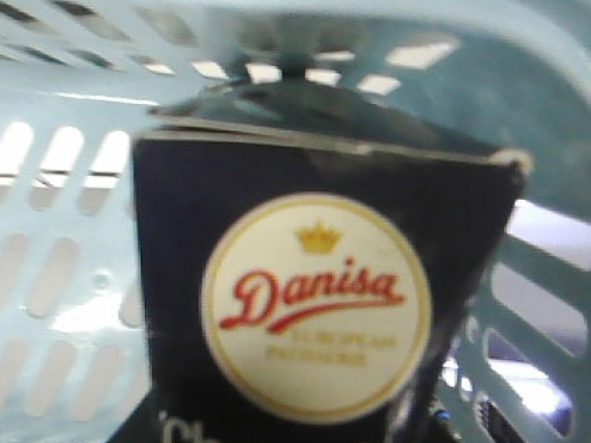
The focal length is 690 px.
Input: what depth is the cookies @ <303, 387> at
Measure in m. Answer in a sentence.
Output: The estimated depth of the cookies @ <303, 387> from the camera is 0.071 meters.
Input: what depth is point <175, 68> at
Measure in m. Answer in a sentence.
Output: The estimated depth of point <175, 68> from the camera is 0.187 meters.
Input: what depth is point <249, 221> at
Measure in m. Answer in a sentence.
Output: The estimated depth of point <249, 221> from the camera is 0.069 meters.
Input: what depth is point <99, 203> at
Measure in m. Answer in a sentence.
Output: The estimated depth of point <99, 203> from the camera is 0.243 meters.
